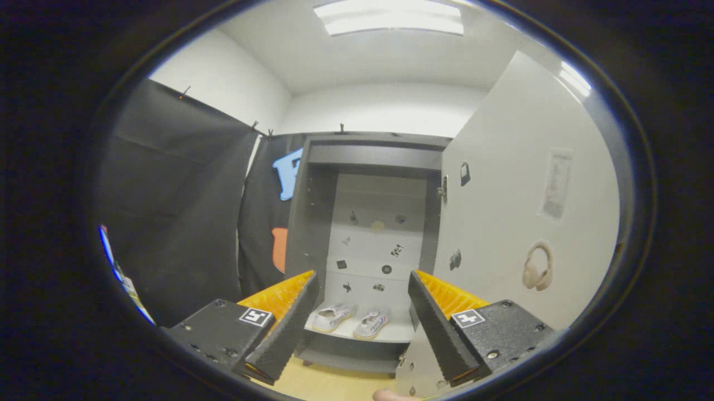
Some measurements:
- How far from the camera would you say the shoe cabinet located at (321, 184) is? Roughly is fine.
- About 56cm.
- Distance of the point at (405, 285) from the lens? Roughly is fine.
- About 56cm.
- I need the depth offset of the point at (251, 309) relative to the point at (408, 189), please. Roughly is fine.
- About -58cm.
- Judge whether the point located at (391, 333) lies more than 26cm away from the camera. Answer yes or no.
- Yes.
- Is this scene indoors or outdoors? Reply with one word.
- Indoors
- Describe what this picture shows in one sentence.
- A gripper with two orange-and-black fingers faces an open cabinet that has a pair of light-coloured shoes on a shelf and stickers on its back panel and door.
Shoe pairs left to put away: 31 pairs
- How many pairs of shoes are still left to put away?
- There are 31 pairs left to put away.
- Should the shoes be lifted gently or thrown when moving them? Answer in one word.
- Gently
